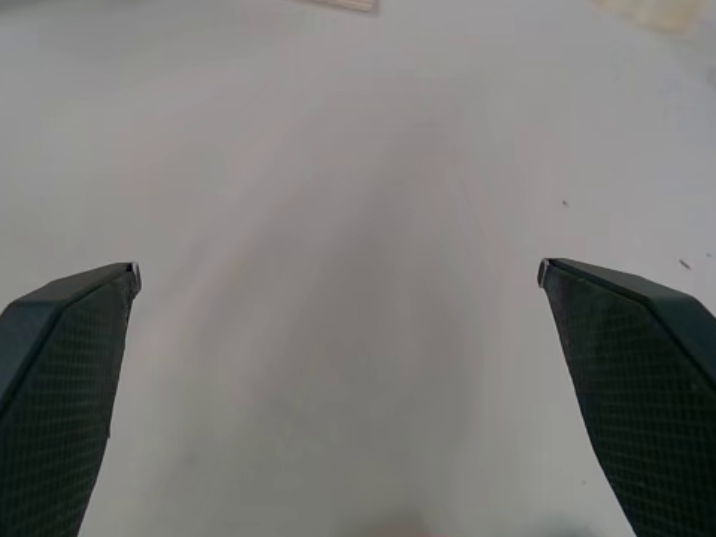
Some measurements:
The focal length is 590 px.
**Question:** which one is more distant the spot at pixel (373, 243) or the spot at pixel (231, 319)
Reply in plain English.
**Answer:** Measured from the camera, the farther of the spot at pixel (373, 243) and the spot at pixel (231, 319) is the spot at pixel (373, 243).

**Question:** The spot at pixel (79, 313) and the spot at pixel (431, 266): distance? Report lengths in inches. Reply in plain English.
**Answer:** Taking depth into account, the spot at pixel (79, 313) and the spot at pixel (431, 266) are 7.1 inches apart.

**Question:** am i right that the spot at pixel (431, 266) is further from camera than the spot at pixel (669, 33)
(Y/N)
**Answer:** N

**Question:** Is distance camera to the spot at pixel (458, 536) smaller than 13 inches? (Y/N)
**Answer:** Y

